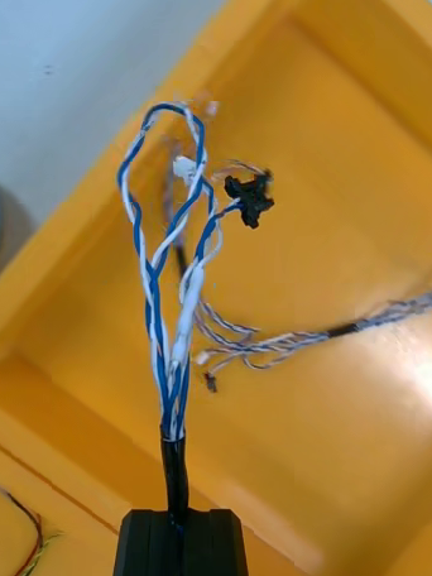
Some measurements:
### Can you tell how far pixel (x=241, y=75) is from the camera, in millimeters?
302

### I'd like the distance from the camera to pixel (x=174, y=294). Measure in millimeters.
313

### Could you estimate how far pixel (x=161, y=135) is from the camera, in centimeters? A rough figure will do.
25

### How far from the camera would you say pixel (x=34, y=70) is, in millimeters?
286

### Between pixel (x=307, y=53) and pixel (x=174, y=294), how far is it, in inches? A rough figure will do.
7

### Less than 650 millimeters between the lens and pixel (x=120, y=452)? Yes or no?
yes

